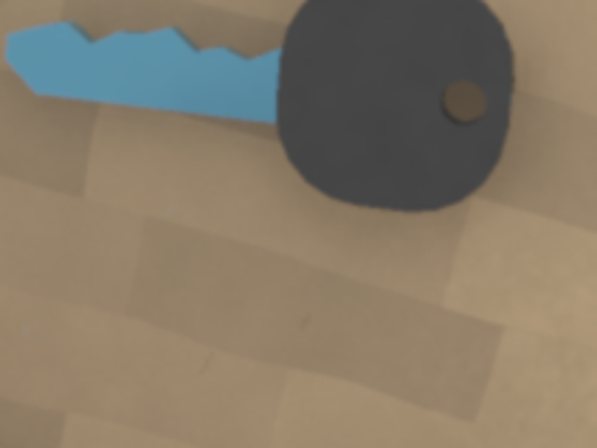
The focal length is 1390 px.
In camera coordinates, the point at (415, 409) has a depth of 13.2 centimetres.
The camera is separated from the key near (322, 85) by 12.4 centimetres.
From the lens, the point at (23, 438) is about 14.1 centimetres away.
From the point at (145, 15) to the key near (322, 85) it is 1.8 centimetres.
Relative to the camera, the point at (542, 94) sits at a depth of 12.3 centimetres.
